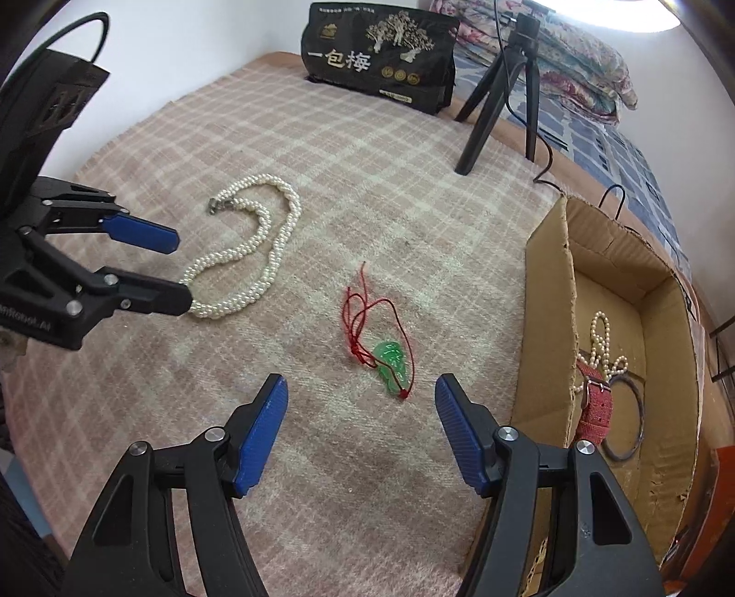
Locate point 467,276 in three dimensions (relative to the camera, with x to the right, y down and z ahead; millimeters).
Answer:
(72, -20, 183)

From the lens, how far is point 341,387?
0.474 ft

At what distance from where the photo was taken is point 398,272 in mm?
180

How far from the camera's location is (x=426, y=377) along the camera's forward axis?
0.490 ft

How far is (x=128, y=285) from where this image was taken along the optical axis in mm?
95

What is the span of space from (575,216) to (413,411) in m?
0.181

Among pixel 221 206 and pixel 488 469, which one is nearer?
pixel 488 469

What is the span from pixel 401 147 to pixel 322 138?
0.264 feet

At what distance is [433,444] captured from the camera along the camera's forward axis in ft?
0.434

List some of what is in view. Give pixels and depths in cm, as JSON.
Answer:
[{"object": "cardboard box", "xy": [548, 293], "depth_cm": 13.7}, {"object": "plaid blanket", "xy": [414, 193], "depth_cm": 21.8}]

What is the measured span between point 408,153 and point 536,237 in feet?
0.481

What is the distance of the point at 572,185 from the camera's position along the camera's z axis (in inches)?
10.45

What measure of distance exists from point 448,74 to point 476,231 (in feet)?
0.784

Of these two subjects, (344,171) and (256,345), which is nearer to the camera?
(256,345)

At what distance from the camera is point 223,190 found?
0.657 feet

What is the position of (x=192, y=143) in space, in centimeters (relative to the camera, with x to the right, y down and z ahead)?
(-19.4, -18.6, 24.3)

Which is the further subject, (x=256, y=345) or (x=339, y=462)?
(x=256, y=345)

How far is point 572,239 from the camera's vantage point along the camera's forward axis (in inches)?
6.84
